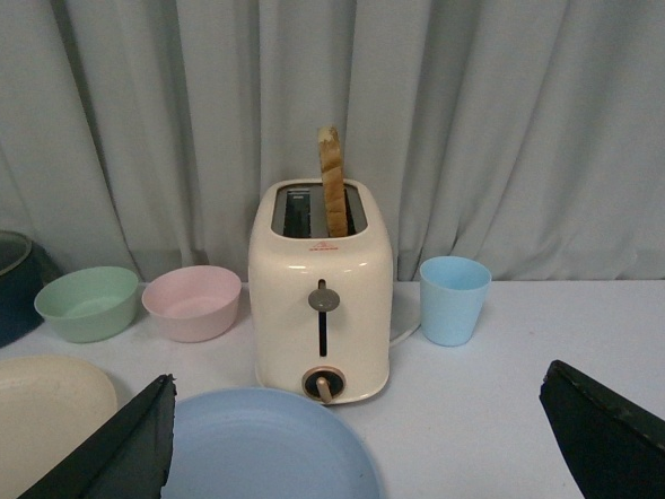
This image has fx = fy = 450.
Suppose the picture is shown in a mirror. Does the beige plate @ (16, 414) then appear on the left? no
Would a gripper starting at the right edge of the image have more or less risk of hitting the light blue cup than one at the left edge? more
